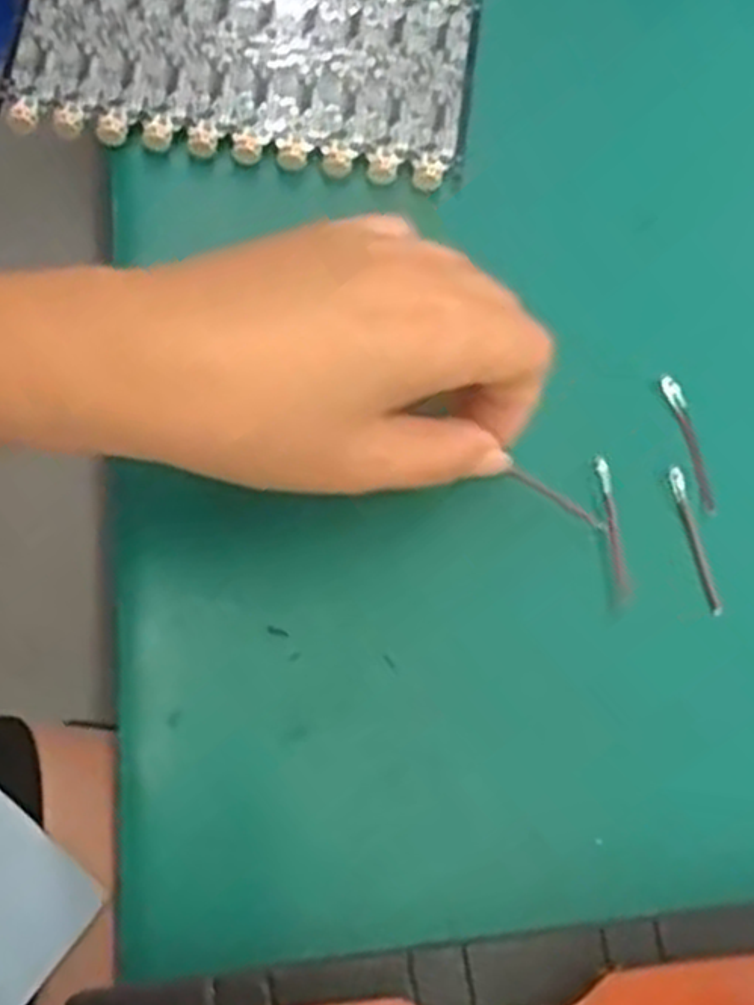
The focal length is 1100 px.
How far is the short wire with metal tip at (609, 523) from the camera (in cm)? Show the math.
Edge pixels: (601, 457), (622, 608)
Actual size ≈ 4.8 cm
Size in pixels = √((622 − 601)² + (608 − 457)²) = 152 px
Distance from the camera = focal length × actual size ÷ size in pixels = 1100 × 4.8 ÷ 152 = 34.7 cm
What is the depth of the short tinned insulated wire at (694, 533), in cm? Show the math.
Edge pixels: (673, 466), (715, 615)
Actual size ≈ 4.9 cm
Size in pixels = √((715 − 673)² + (615 − 466)²) = 155 px
Distance from the camera = focal length × actual size ÷ size in pixels = 1100 × 4.9 ÷ 155 = 34.8 cm
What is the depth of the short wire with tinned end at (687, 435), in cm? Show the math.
Edge pixels: (665, 374), (714, 511)
Actual size ≈ 4.7 cm
Size in pixels = √((714 − 665)² + (511 − 374)²) = 145 px
Distance from the camera = focal length × actual size ÷ size in pixels = 1100 × 4.7 ÷ 145 = 35.7 cm
